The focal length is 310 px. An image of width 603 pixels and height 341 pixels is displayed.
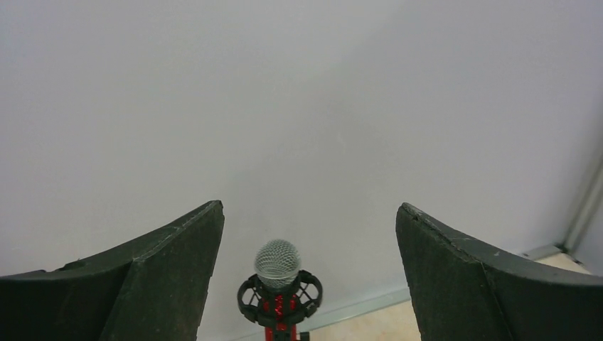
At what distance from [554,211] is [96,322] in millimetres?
796

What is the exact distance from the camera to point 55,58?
0.904 ft

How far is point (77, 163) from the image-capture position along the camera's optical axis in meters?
0.316

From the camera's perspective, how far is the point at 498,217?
0.578 meters

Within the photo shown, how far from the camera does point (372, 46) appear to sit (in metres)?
0.361

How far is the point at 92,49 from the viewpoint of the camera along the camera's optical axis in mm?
280

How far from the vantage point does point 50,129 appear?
297 millimetres

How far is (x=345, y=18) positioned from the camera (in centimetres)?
33.8

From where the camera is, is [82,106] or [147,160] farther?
[147,160]

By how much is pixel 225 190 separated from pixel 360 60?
8.94 inches

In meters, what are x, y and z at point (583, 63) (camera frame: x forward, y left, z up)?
(0.474, -0.432, 0.167)

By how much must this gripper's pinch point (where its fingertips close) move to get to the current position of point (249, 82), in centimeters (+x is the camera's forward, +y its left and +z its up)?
(18.7, 6.3, 11.5)

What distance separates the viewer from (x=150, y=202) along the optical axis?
359 mm

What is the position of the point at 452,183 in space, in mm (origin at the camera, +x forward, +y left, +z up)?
(499, -238, -21)

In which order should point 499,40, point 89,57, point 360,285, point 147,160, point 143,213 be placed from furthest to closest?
point 360,285 → point 499,40 → point 143,213 → point 147,160 → point 89,57

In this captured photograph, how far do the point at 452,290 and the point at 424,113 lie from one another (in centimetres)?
37.4

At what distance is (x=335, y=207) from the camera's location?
0.446 m

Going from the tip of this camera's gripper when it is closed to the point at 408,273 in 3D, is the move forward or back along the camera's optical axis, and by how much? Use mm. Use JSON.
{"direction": "back", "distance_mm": 20}

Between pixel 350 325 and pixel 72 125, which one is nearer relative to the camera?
pixel 72 125

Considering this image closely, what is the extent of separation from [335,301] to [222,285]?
20.6cm

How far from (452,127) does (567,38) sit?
21.2cm

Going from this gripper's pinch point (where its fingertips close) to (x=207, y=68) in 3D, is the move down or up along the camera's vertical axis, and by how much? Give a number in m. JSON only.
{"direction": "up", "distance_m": 0.125}

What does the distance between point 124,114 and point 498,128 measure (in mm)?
515

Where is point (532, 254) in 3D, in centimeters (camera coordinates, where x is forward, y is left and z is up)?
(66.1, -49.1, -18.3)

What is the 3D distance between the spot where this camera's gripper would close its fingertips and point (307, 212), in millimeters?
289

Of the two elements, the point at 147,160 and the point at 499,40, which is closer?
the point at 147,160

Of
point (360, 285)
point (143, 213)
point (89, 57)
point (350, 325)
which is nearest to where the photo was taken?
point (89, 57)
